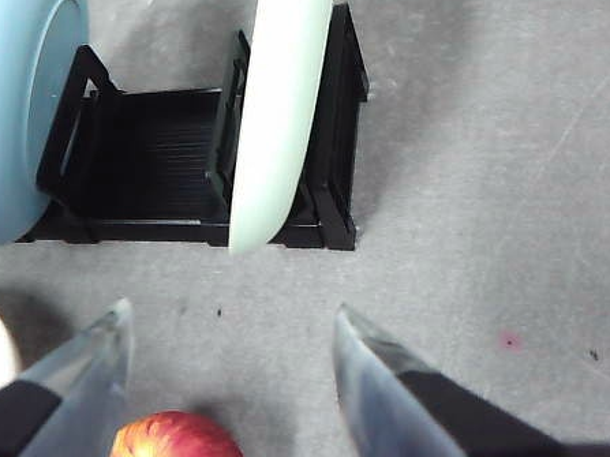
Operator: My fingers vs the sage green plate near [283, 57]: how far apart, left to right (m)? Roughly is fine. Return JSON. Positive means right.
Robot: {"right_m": 0.02}
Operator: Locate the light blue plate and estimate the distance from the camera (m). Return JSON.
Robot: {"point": [11, 83], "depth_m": 0.30}
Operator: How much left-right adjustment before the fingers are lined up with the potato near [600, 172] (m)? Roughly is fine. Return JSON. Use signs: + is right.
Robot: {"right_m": null}
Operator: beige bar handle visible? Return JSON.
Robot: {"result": false}
